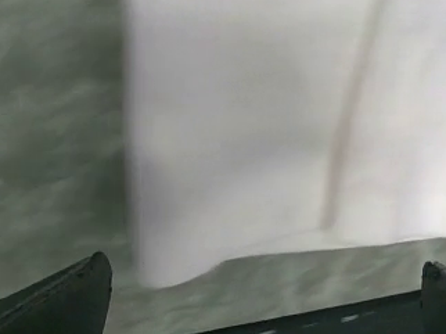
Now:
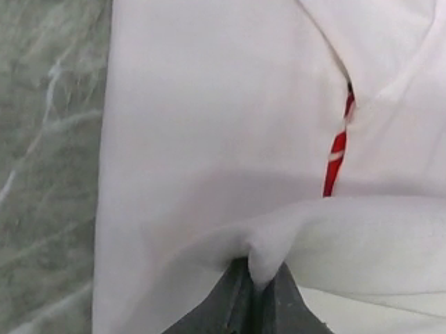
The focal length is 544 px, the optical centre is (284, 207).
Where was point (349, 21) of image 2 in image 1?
out of view
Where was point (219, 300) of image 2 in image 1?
on the gripper
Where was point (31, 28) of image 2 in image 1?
out of view
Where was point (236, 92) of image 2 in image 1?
out of view
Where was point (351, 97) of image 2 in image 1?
out of view
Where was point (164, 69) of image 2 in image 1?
out of view
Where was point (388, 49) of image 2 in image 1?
out of view
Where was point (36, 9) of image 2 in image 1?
out of view
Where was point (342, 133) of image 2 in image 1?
out of view
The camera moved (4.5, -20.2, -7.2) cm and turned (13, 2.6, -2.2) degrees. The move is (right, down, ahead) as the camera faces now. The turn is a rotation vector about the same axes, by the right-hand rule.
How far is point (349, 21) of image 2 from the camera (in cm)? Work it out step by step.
In image 1: out of view, so can't triangulate
Depth ≈ 28.3 cm
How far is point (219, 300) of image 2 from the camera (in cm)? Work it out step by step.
In image 1: it moves with the camera, so can't triangulate
Depth ≈ 11.0 cm
